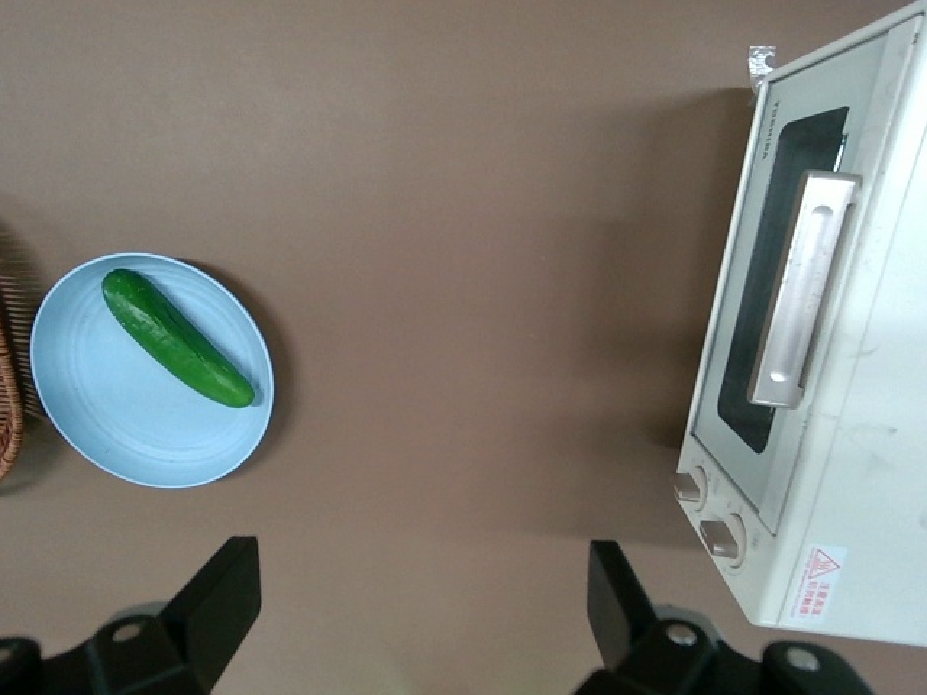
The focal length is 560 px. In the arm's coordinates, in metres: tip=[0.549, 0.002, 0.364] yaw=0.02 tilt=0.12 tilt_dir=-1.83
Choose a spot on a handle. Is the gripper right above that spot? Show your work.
Handle: pixel (800, 290)
Going straight down, the gripper lands at: (473, 311)
Offset right in the picture: about 0.189 m
Offset up in the picture: about 0.043 m
Picture right, in the arm's axes = (cos(yaw), sin(yaw)) = (cos(0.02), sin(0.02)) = (1.000, 0.020)
Picture up, in the arm's axes = (-sin(yaw), cos(yaw)) = (-0.020, 1.000)
Move = offset right * picture right + offset up * picture up = 0.189 * (1.000, 0.020) + 0.043 * (-0.020, 1.000) = (0.188, 0.047) m
Goal = tip + move = (0.549, 0.002) + (0.188, 0.047) = (0.737, 0.049) m
Distance to move = sqrt(0.188^2 + 0.047^2) = 0.194 m
Lined up (within 0.02 m)? 0.194 >= 0.02, so no
